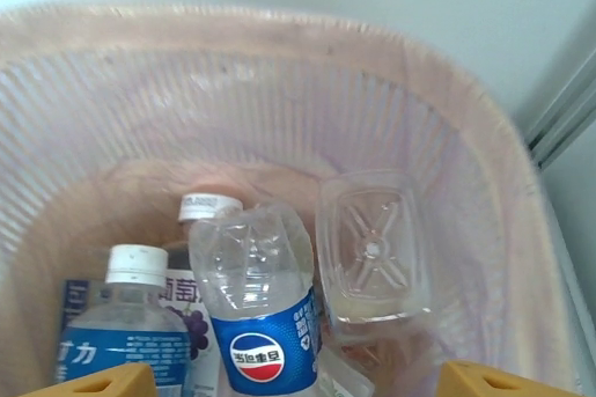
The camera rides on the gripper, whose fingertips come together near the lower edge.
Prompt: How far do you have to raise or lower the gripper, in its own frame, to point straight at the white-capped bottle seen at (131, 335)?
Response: Move 7.0 centimetres down.

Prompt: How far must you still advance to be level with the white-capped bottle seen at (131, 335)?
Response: That'd be 9.7 centimetres.

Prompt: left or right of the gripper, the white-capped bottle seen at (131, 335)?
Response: I'd say left.

